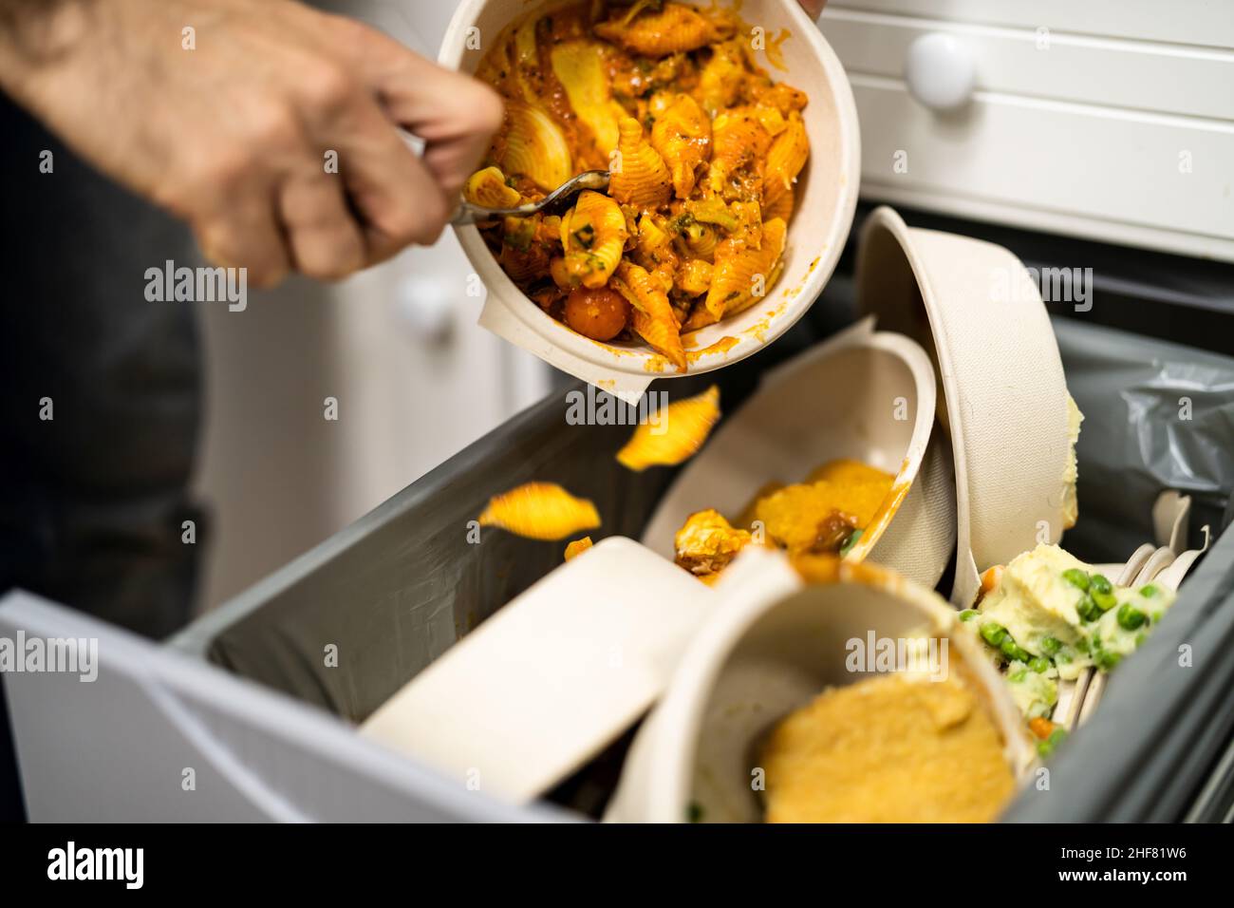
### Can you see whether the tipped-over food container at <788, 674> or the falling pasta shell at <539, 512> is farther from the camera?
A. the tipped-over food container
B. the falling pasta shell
B. the falling pasta shell

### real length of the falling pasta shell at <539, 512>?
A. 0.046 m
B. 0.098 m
A. 0.046 m

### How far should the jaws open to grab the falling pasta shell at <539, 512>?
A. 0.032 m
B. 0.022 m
B. 0.022 m

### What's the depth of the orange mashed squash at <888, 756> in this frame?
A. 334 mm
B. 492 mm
B. 492 mm

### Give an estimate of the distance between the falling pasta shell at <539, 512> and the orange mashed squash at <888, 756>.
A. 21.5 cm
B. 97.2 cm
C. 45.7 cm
A. 21.5 cm

